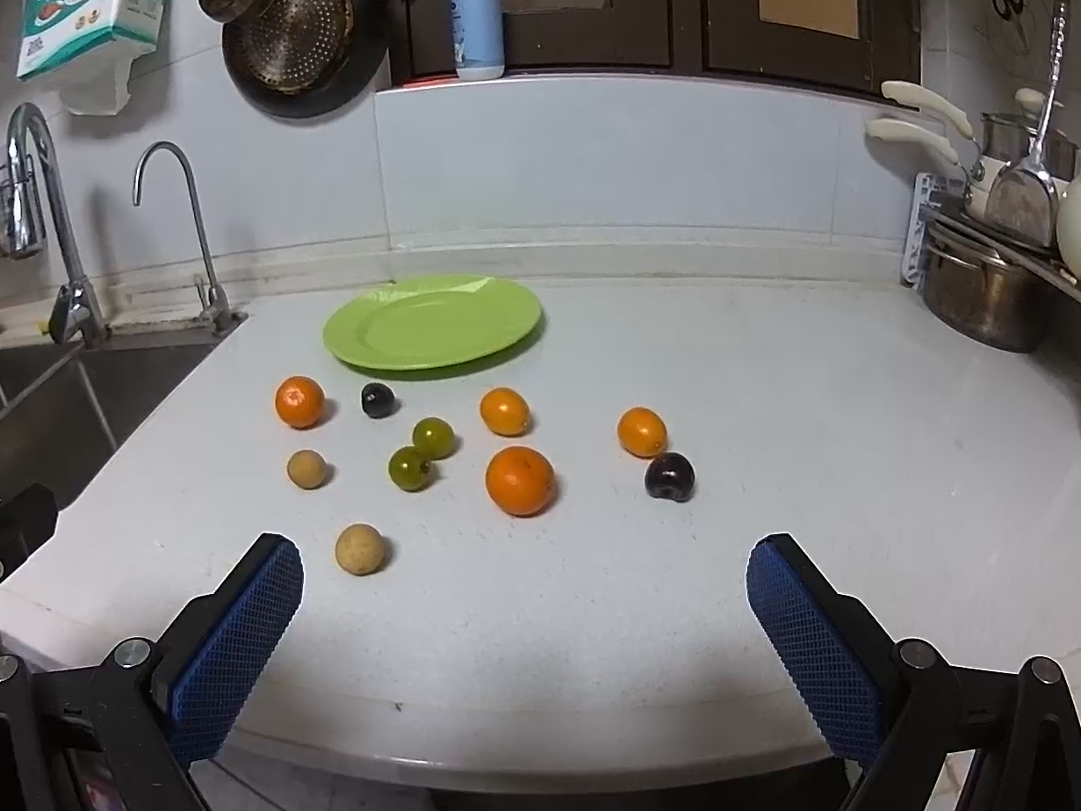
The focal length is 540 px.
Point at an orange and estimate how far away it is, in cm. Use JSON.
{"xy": [519, 479], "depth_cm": 30.1}
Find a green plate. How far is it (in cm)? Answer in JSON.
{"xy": [431, 321], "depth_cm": 55.7}
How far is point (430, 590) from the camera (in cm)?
26.8
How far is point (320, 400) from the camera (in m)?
0.399
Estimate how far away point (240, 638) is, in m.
0.076
